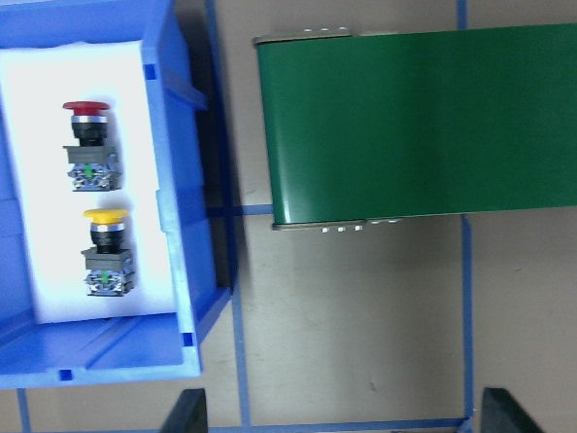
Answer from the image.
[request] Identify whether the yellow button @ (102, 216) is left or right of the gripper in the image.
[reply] Left.
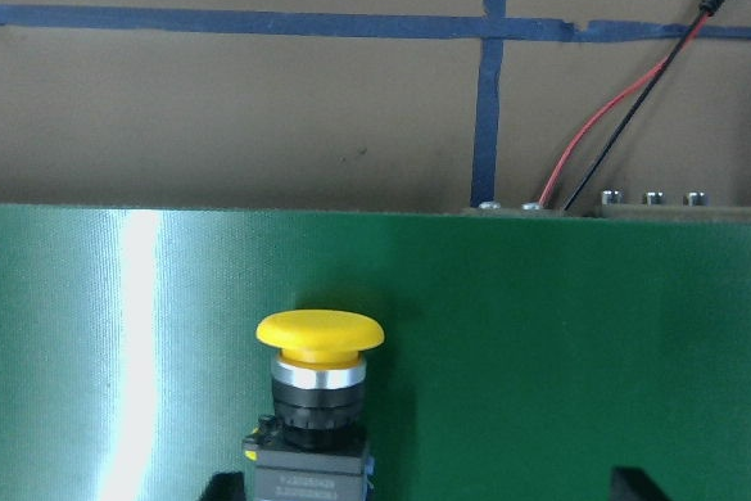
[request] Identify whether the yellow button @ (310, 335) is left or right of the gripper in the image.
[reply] Left.
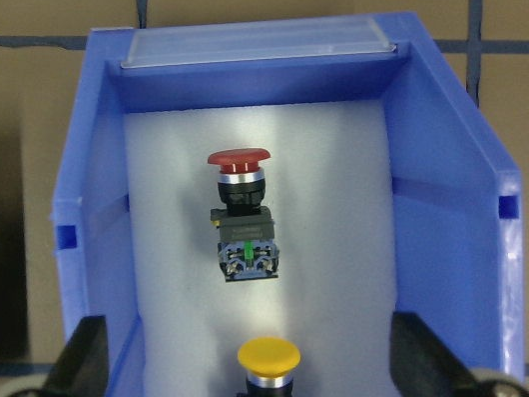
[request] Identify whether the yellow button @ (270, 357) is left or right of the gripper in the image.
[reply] Right.
